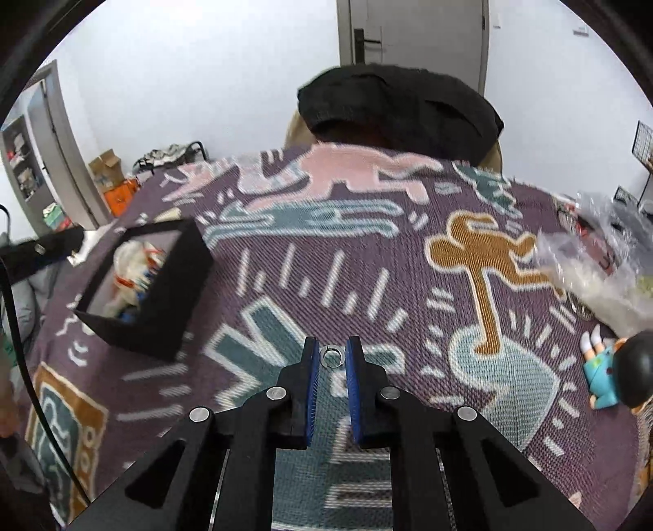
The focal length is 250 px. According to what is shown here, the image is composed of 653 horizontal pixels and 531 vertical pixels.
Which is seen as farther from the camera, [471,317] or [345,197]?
[345,197]

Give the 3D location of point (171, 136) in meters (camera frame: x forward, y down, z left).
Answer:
(1.406, -1.113, 1.221)

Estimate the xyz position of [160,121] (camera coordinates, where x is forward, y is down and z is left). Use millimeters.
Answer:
(1291, -1215, 1297)

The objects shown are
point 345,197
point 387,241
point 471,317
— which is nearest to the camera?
point 471,317

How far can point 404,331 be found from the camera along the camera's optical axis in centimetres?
18.3

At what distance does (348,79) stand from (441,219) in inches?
17.07

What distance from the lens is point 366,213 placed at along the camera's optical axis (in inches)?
10.97

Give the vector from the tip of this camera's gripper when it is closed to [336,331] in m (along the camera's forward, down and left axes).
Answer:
(0.058, 0.001, -0.004)

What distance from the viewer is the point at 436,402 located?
0.478 feet

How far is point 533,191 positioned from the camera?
0.301 metres

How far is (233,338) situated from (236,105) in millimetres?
1711

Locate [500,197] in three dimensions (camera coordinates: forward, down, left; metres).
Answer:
(0.298, -0.125, -0.254)

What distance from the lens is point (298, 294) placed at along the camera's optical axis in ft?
0.694

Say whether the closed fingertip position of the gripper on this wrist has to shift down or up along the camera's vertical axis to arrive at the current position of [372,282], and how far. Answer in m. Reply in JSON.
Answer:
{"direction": "up", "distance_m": 0.036}

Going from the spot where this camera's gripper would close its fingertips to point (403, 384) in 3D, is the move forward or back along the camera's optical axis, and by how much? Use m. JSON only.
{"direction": "forward", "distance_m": 0.028}

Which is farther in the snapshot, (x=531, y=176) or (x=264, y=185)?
(x=531, y=176)

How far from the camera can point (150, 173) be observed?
150.2 centimetres

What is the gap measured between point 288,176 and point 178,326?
26.6 cm

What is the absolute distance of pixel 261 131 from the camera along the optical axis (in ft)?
4.700

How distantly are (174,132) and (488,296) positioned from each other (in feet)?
6.940

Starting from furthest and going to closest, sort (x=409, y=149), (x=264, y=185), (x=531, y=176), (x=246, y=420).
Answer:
(x=531, y=176) → (x=409, y=149) → (x=264, y=185) → (x=246, y=420)

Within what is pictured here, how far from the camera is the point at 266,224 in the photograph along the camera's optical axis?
10.93 inches

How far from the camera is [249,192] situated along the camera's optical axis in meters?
0.332

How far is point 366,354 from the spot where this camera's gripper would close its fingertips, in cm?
5.3

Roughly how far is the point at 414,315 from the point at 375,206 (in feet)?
0.499

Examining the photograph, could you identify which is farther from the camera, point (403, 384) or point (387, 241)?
point (387, 241)

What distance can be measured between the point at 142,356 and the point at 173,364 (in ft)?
0.134
